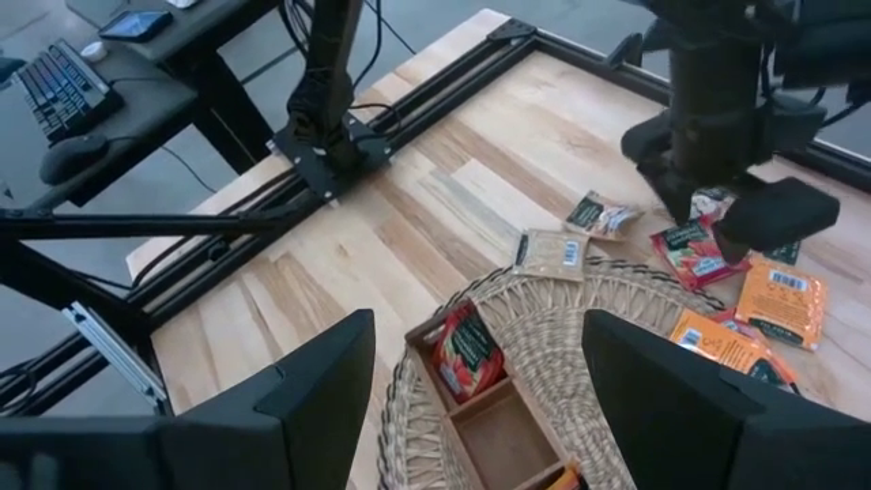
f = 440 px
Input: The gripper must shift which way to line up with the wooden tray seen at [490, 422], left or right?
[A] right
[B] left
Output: A
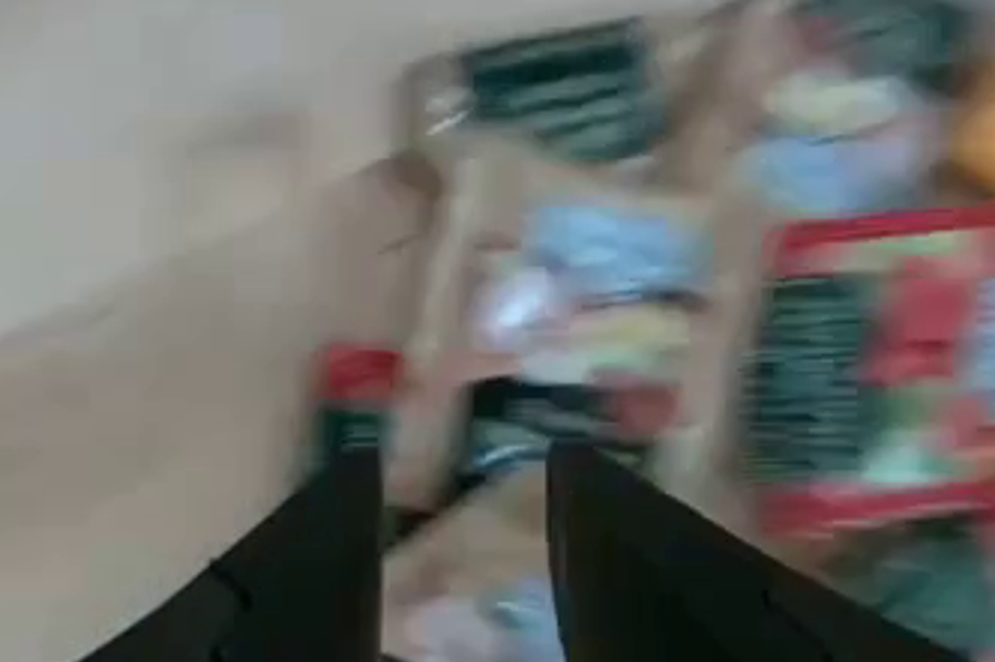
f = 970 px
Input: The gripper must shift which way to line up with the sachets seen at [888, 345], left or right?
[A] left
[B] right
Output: B
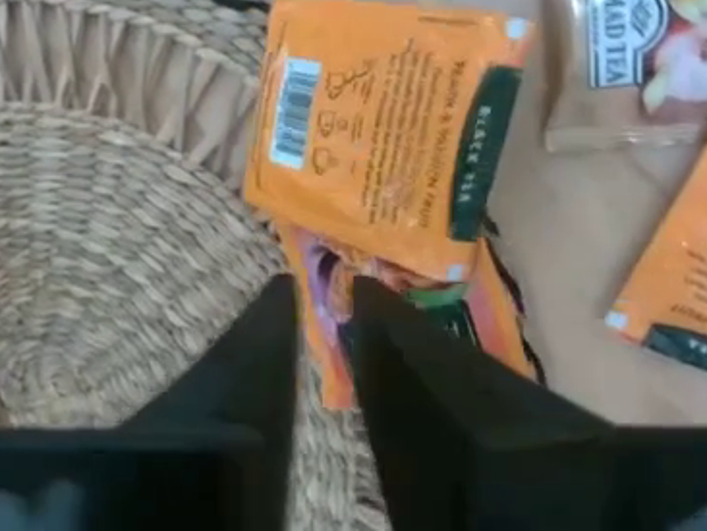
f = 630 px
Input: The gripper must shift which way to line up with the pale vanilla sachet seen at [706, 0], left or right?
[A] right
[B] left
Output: A
